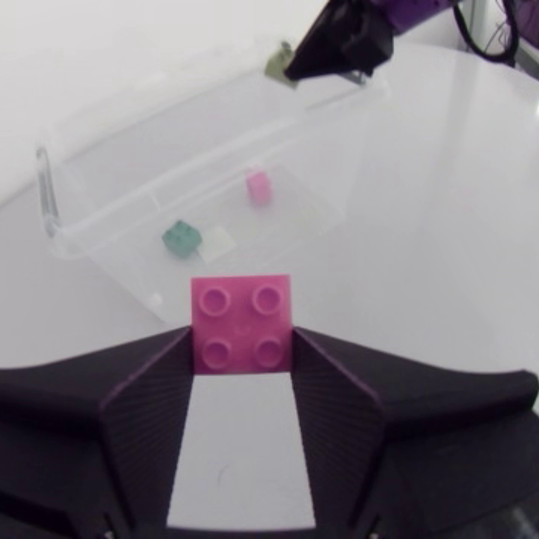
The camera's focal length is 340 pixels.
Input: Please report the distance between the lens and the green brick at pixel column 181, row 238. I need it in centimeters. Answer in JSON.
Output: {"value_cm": 36.8}
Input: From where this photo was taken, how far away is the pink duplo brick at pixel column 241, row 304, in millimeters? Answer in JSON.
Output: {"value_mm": 104}
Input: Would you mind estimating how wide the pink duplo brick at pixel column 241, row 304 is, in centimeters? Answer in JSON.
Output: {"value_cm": 3.1}
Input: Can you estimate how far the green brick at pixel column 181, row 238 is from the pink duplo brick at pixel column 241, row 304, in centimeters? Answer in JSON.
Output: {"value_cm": 27.3}
